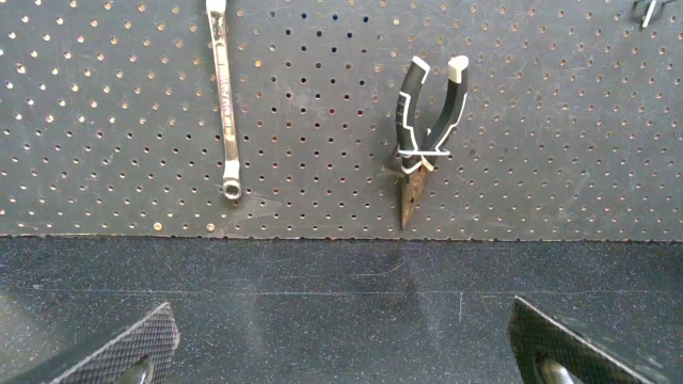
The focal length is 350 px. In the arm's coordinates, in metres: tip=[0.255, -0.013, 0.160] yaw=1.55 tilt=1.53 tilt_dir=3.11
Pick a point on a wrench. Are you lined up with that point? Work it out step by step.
Wrench: pixel (225, 97)
Where the gripper would land if lowered vertically: below the image
Offset right in the image ≈ -0.108 m
Offset up in the image ≈ 0.225 m
Image right, in the arm's axes = (cos(yaw), sin(yaw)) = (cos(1.55), sin(1.55)) = (0.021, 1.000)
Image up, in the arm's axes = (-sin(yaw), cos(yaw)) = (-1.000, 0.021)
Move = offset right * image right + offset up * image up = -0.108 * (0.021, 1.000) + 0.225 * (-1.000, 0.021) = (-0.227, -0.103) m
Goal = tip + move = (0.255, -0.013) + (-0.227, -0.103) = (0.028, -0.116) m
Distance to move = sqrt((-0.227)^2 + (-0.103)^2) = 0.249 m
Lined up (within 0.02 m)? 0.249 >= 0.02, so no
